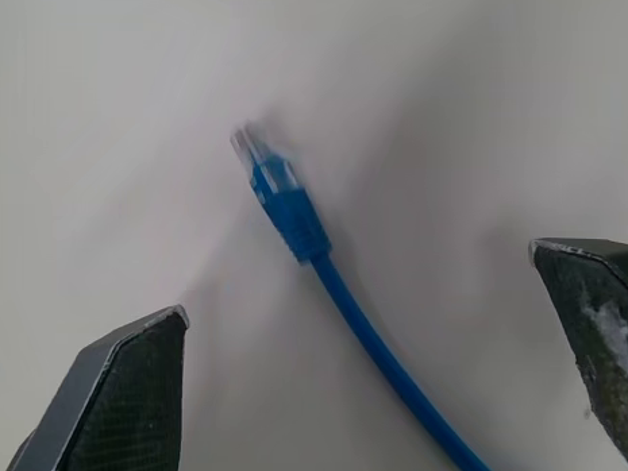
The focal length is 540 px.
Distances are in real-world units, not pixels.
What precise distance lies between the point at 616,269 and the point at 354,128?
7.6 centimetres

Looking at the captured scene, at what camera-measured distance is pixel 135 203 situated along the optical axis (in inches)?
5.26

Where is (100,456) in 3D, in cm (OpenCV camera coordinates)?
(-2.7, 2.8, 6.5)

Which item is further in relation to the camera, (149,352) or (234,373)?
(234,373)

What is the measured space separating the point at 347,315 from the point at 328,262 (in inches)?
0.53

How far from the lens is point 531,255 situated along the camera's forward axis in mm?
101

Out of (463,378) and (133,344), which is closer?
(133,344)

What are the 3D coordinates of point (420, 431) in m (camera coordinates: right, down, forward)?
(0.022, 0.040, 0.107)

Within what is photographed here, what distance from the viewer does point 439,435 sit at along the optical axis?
10.2cm

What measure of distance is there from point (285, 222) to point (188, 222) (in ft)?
0.08

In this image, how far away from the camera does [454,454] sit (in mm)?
101

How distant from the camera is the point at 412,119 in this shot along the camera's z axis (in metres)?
0.13

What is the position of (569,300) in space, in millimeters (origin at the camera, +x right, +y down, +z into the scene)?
(43, 11, 89)

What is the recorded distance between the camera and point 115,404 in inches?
2.75

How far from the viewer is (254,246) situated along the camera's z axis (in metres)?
0.13

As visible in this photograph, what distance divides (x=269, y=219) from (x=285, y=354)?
33mm

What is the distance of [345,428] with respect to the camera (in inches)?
4.28

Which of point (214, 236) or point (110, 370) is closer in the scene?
point (110, 370)

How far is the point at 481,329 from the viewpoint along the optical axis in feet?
0.36

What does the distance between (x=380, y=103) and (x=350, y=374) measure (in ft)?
0.22

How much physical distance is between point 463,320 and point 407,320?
12 millimetres
